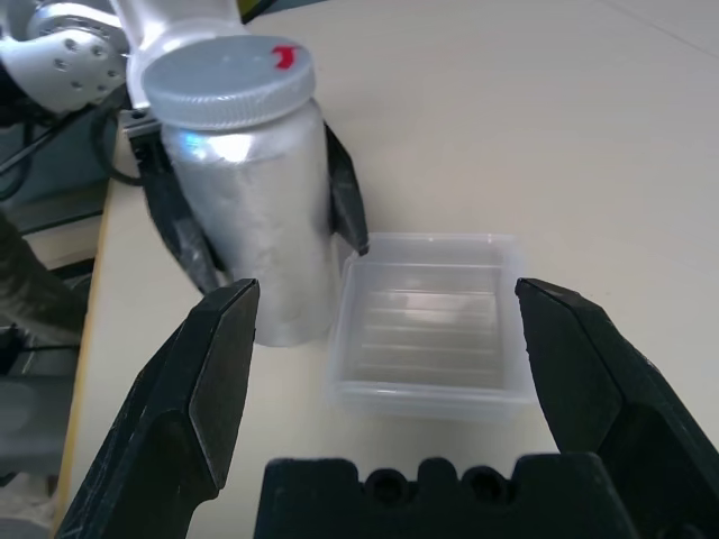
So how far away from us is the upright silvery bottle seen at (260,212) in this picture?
~5.6 inches.
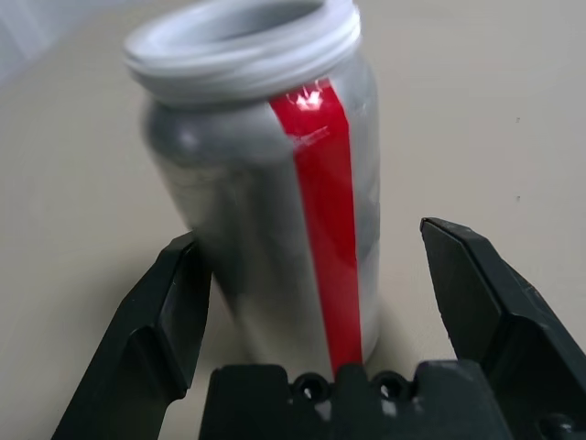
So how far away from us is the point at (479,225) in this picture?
~7.3 inches.
